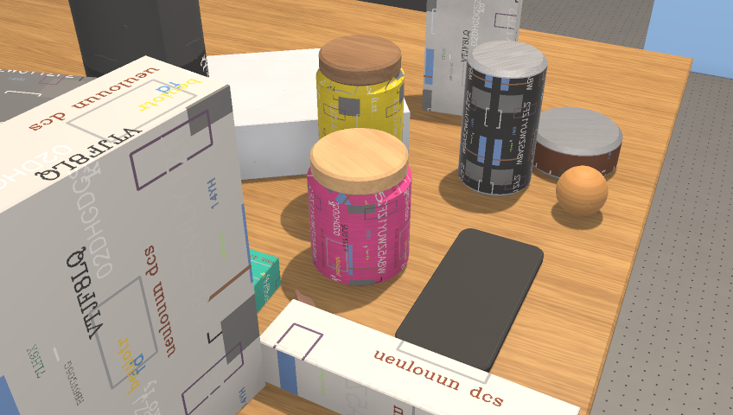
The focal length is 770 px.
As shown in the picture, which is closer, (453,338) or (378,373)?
(378,373)

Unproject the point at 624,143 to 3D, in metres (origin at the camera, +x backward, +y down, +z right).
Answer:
(-0.756, -0.062, 0.252)

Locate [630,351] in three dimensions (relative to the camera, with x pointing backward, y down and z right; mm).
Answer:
(-1724, 321, 589)

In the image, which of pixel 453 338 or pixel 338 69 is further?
pixel 338 69

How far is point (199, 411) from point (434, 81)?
44.8 cm

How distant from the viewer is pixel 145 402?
0.410 metres

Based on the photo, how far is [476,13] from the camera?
733mm

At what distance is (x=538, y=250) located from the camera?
0.611 meters

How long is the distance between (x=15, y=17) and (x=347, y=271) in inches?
27.41

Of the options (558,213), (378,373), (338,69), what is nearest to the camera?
(378,373)

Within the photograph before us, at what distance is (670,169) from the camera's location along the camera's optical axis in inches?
91.25

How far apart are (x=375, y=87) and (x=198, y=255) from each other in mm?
234

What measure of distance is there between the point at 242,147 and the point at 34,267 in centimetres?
37.8

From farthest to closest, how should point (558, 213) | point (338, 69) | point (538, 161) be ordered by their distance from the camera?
1. point (538, 161)
2. point (558, 213)
3. point (338, 69)

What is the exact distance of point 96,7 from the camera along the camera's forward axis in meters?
0.507

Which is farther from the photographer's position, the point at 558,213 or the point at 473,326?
the point at 558,213

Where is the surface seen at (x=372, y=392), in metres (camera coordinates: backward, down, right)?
(-0.462, 0.110, 0.003)

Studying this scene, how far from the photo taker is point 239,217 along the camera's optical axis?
423mm

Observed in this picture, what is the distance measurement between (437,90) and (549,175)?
0.508 feet

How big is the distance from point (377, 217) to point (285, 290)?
97mm

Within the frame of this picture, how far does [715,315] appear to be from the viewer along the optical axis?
5.960 ft

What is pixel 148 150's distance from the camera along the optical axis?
0.349m

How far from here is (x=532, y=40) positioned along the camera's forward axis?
3.130 ft
